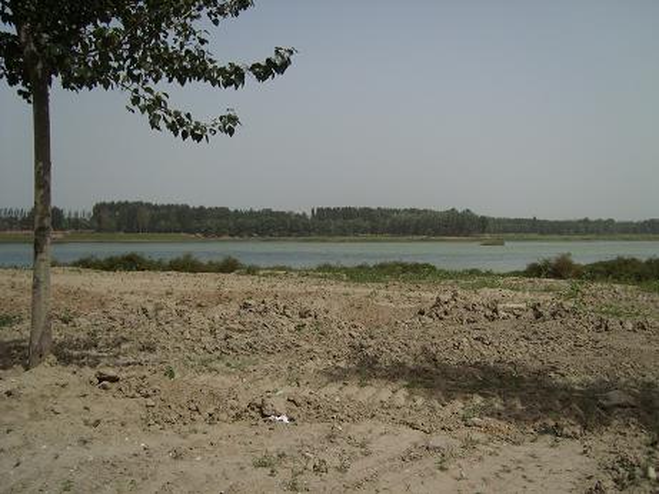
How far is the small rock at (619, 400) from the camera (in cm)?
623.7
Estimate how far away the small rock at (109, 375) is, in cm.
726.9
